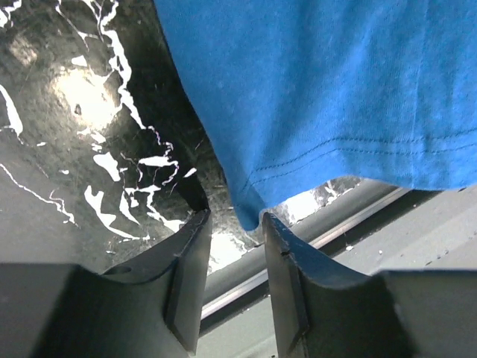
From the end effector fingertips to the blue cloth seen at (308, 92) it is 7 centimetres.
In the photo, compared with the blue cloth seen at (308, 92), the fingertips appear lower.
